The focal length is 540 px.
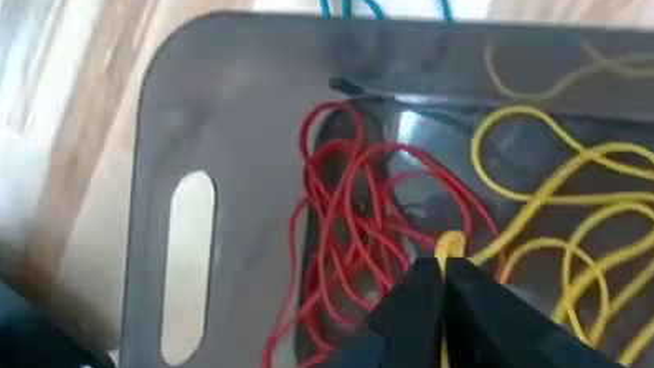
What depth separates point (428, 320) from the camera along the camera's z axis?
0.247 feet

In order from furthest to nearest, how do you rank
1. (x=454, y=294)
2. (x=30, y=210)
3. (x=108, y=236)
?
(x=30, y=210) > (x=108, y=236) > (x=454, y=294)

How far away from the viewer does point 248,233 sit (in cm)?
22.6

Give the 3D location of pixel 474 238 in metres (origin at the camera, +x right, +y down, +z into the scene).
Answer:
(0.052, 0.019, 0.184)

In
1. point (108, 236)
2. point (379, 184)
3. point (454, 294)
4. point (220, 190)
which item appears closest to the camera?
point (454, 294)

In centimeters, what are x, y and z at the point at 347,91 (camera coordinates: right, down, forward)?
(0.8, -3.5, 20.4)

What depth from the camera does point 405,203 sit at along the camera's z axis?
194mm

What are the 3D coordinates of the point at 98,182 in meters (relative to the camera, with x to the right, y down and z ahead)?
(-0.103, -0.001, 0.260)

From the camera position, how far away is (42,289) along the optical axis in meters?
0.279

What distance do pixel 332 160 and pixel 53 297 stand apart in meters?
0.163

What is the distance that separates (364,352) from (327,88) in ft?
0.498

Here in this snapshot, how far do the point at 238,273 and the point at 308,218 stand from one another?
4.1 centimetres

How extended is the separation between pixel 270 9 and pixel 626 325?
0.575ft

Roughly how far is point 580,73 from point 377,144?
74 millimetres

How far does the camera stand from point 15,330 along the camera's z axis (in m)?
0.251

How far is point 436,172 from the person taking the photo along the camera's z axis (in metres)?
0.188

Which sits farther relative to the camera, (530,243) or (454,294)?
(530,243)

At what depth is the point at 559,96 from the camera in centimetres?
17.1

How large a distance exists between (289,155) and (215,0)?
7.2 cm

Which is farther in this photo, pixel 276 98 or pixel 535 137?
pixel 276 98

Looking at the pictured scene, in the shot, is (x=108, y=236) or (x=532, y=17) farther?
(x=108, y=236)

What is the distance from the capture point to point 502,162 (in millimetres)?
180

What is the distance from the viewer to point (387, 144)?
0.195 metres
